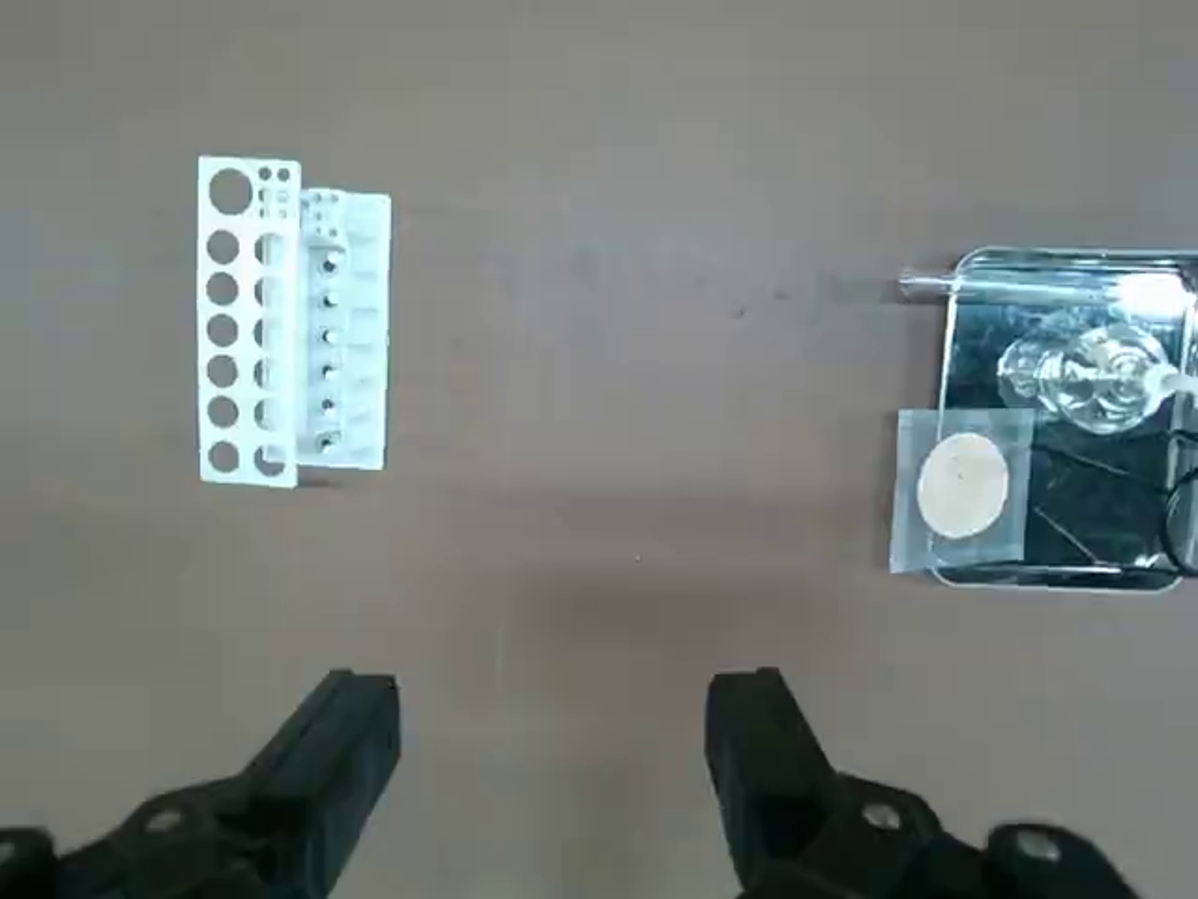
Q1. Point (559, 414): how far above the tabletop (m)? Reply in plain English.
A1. Its height is 0.000 metres.

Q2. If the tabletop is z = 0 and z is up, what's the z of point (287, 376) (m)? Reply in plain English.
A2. It's 0.095 metres up.

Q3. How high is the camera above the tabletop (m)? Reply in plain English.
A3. It's 0.584 metres up.

